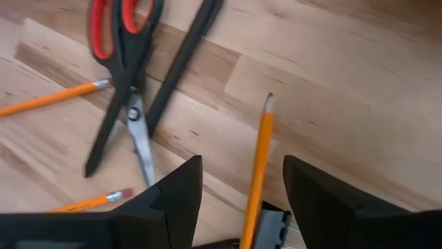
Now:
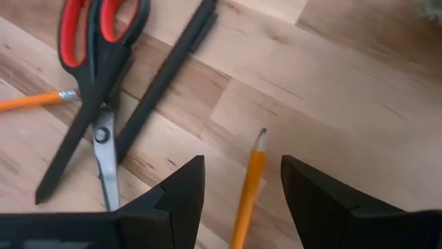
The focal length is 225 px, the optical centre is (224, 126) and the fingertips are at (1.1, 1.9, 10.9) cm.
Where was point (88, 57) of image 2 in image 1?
[116, 49]
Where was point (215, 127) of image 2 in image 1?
[229, 99]
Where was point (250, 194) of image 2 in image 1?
[261, 160]
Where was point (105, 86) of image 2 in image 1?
[132, 72]
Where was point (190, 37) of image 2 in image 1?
[201, 21]
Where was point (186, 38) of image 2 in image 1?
[197, 23]
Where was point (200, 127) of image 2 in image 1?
[216, 100]
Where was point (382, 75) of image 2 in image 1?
[376, 38]
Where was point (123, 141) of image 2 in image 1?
[152, 118]
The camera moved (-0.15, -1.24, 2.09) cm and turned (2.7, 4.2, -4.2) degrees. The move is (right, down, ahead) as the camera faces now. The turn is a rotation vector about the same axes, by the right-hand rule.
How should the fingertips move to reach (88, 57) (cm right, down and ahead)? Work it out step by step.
Same point in image 1: (116, 49)
Lens distortion: small
With the camera's turn undone = (116, 49) rotated by (-2.7, -4.2, 4.2) degrees = (103, 50)
Parallax in x = 103 - 88 = 15 px
Pixels from centre = 103 - 224 = -121 px
Depth = (focal length × move right - pixels from centre × move ahead) / parallax = (225 × (-0.15) - (-121) × 2.09) / 15 = (-33.75 - (-252.89)) / 15 = 219.14 / 15 = 14.6 cm
Right of the camera = (x - centre x) × depth / focal length = (88 - 224) × 14.6 / 225 = -8.8 cm
Down from the camera = (y - centre y) × depth / focal length = (57 - 126) × 14.6 / 225 = -4.5 cm
Offset = (right, down, depth) - fingertips = (-8.8, -4.5, 14.6) - (1.1, 1.9, 10.9) = (-9.9, -6.4, 3.7) cm
Is that point where the fingertips would close? no
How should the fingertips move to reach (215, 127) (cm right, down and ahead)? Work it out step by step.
Same point in image 1: (229, 99)
Lens distortion: small
With the camera's turn undone = (229, 99) rotated by (-2.7, -4.2, 4.2) degrees = (214, 110)
Parallax in y = 110 - 127 = -17 px
Pixels from centre = 110 - 126 = -16 px
Depth = (focal length × move down - pixels from centre × move ahead) / parallax = (225 × (-1.24) - (-16) × 2.09) / (-17) = (-279 - (-33.44)) / (-17) = -245.56 / (-17) = 14.4 cm
Right of the camera = (x - centre x) × depth / focal length = (215 - 224) × 14.4 / 225 = -0.6 cm
Down from the camera = (y - centre y) × depth / focal length = (127 - 126) × 14.4 / 225 = 0.1 cm
Offset = (right, down, depth) - fingertips = (-0.6, 0.1, 14.4) - (1.1, 1.9, 10.9) = (-1.7, -1.8, 3.5) cm
Is that point where the fingertips would close? no
